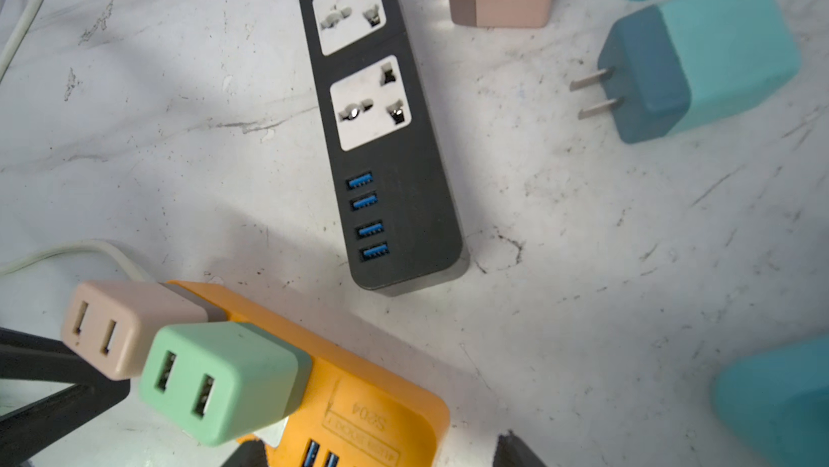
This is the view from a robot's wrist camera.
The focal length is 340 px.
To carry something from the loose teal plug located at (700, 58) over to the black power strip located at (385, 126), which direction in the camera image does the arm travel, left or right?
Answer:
Left
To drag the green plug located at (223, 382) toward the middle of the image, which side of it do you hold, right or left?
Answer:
Right
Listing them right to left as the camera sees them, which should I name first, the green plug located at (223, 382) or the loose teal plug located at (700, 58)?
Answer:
The loose teal plug
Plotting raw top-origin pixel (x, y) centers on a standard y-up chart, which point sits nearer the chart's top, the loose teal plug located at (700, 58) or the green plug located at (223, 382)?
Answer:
The green plug
